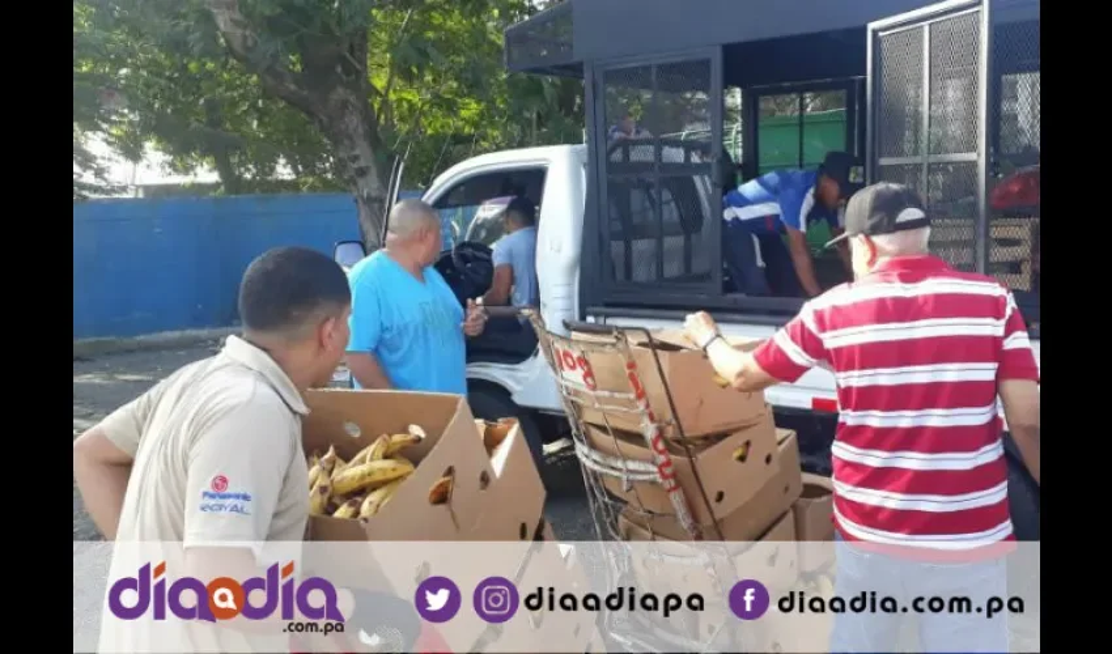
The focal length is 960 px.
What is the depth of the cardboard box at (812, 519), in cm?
343.6
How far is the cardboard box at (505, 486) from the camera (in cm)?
244.3
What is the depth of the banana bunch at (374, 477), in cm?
235.2
